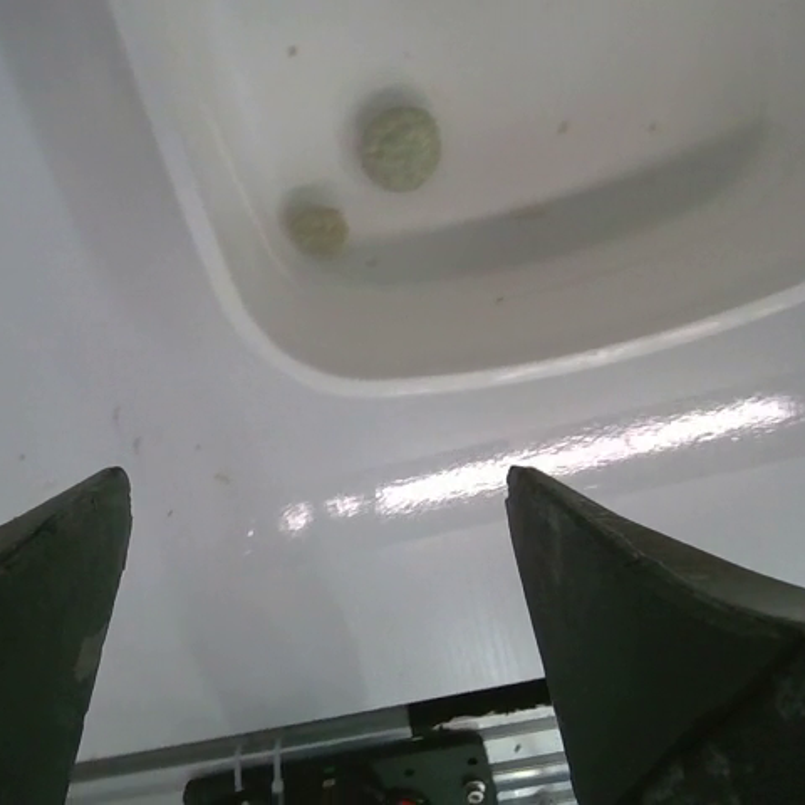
Measured left/right from the fingertips, the white tub at pixel (574, 252) sits 12.0cm right.
Depth-wise, along the approach, the white tub at pixel (574, 252) lies in front of the fingers by 16.9cm.
